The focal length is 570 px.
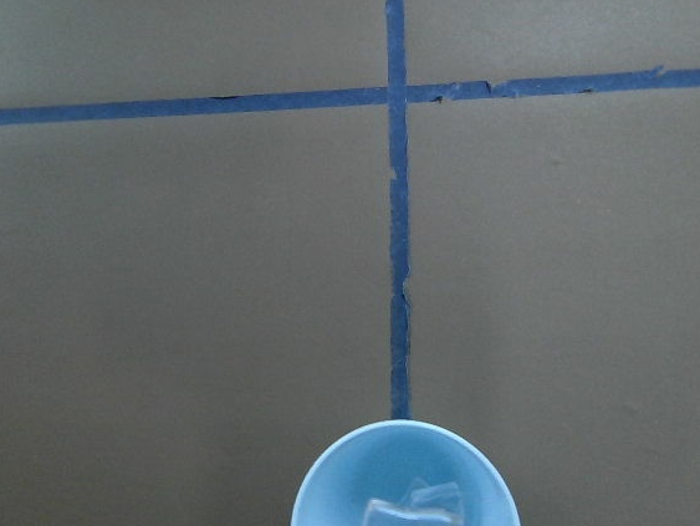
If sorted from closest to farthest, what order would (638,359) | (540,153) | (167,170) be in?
(638,359)
(540,153)
(167,170)

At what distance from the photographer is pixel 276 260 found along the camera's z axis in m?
0.300

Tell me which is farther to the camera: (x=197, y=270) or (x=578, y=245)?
(x=197, y=270)

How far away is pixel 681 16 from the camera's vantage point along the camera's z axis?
0.298m

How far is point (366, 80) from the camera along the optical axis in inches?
12.31

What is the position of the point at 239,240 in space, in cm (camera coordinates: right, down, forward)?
(-5.9, -1.2, 30.5)

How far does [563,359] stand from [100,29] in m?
0.315

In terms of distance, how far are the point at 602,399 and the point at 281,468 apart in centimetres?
15.7

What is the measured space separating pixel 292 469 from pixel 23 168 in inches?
8.90

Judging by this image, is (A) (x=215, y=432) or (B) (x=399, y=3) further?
(B) (x=399, y=3)

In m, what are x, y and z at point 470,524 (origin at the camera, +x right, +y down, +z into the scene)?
(0.049, 0.107, 0.233)

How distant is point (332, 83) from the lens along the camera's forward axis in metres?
0.315

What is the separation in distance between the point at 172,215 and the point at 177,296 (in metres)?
0.044

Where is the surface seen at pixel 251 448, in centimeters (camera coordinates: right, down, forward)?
(-4.9, 9.2, 28.4)

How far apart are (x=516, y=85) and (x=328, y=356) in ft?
0.562

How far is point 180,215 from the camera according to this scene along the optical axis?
311 mm

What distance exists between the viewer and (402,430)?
20.4 centimetres

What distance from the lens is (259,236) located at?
0.997ft

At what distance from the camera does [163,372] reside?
0.973 ft

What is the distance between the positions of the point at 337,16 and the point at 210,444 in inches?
9.40

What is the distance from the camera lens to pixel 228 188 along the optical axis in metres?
0.311

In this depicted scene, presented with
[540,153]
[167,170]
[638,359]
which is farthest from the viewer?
[167,170]
